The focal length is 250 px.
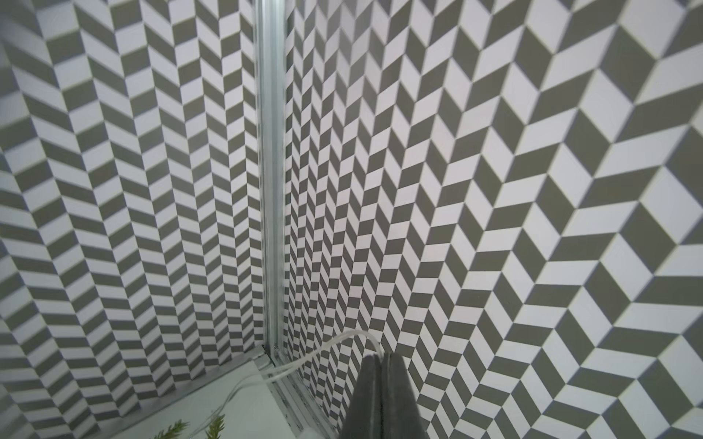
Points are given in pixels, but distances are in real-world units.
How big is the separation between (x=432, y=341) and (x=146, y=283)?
41.3 cm

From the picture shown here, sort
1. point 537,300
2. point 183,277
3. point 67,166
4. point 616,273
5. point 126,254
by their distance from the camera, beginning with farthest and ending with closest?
point 183,277, point 126,254, point 67,166, point 537,300, point 616,273

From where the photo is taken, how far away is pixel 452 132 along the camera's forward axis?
0.21 meters

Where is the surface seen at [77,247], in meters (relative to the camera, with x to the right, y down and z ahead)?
(-0.340, 0.027, 0.298)

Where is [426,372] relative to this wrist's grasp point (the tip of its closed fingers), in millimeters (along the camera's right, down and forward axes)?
(82, 117, 202)

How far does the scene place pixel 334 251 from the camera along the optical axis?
379mm

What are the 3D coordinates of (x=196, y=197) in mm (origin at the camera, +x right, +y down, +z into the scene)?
(-238, -37, 363)

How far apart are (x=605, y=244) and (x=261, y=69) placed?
406 mm

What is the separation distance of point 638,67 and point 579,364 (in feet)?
0.60

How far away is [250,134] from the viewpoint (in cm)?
37.9

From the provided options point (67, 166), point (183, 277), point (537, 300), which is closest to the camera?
point (537, 300)

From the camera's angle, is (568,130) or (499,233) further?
(499,233)

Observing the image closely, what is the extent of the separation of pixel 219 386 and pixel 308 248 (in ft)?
1.17

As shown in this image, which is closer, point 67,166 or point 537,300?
point 537,300

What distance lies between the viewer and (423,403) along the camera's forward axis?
12.36 inches

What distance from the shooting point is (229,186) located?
387 millimetres

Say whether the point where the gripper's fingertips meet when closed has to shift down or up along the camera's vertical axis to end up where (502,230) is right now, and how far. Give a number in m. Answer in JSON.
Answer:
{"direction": "up", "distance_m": 0.045}

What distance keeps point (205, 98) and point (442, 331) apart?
1.298 ft

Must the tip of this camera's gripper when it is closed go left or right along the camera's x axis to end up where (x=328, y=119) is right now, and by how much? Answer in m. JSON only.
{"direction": "left", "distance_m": 0.038}

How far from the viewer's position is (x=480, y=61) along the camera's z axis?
0.18m

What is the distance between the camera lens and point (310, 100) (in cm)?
33.3

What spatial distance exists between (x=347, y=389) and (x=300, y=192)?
34.2 centimetres

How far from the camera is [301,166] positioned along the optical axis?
0.39m

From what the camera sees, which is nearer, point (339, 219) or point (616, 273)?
point (616, 273)

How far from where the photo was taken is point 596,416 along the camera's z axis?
0.18 m

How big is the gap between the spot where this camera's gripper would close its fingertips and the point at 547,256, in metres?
0.17

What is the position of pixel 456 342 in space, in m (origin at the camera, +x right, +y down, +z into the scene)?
(0.103, 0.116, 0.256)
